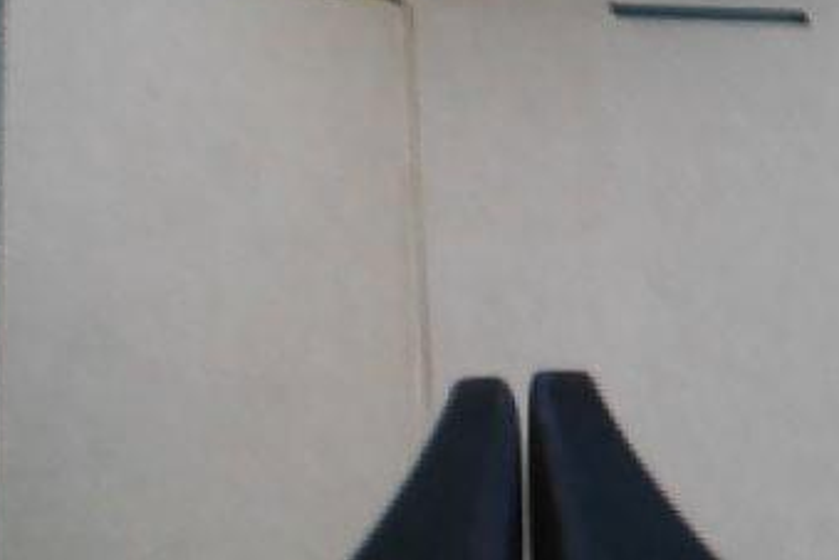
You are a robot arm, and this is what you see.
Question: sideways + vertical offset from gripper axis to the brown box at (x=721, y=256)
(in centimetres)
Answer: Right 6.2 cm and down 8.7 cm

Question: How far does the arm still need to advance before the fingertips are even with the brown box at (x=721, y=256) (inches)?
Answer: Approximately 8.9 in

